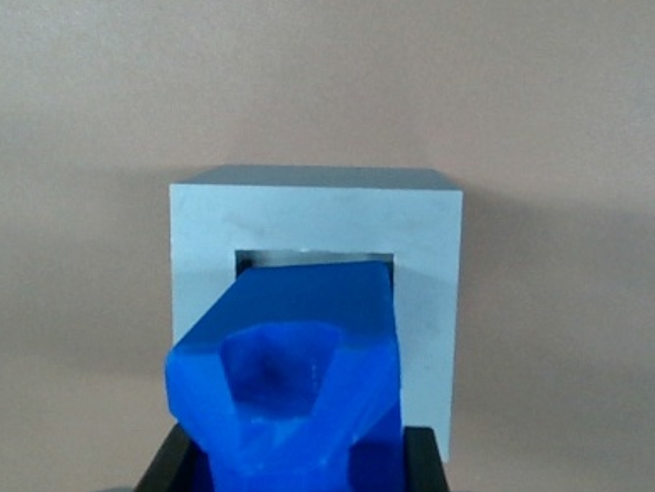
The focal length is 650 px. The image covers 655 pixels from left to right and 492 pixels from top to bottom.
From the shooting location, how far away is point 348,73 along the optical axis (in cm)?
26.9

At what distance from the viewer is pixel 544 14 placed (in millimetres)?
261

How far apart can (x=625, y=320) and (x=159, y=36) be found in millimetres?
236

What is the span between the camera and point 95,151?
0.280 meters

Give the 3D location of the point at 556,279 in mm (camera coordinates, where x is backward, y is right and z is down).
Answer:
(-282, 101, 15)

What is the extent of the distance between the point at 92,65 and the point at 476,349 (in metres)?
0.206

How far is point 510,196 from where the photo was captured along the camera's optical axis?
0.905 feet

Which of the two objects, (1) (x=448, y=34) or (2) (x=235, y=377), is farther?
(1) (x=448, y=34)

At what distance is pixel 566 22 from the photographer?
0.261 meters

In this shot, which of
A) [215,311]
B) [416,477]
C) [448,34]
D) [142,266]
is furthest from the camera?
[142,266]

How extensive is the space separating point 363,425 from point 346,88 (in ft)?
0.573

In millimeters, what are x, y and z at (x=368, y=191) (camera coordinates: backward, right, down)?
(-198, 13, -17)

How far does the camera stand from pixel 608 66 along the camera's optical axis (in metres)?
0.263

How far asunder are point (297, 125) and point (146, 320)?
110 millimetres

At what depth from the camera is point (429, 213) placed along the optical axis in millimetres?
199

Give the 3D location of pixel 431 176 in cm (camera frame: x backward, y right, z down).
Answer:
(-25.1, 4.0, -2.7)

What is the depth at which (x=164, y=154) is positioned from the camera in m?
0.279

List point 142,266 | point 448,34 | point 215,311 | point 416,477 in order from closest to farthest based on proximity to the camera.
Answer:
point 416,477 < point 215,311 < point 448,34 < point 142,266

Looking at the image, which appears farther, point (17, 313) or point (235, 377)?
point (17, 313)

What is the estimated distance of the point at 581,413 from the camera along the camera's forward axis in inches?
11.58

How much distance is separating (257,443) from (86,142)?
0.649ft

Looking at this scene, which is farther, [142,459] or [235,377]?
[142,459]

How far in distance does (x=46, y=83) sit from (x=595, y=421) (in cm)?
28.4
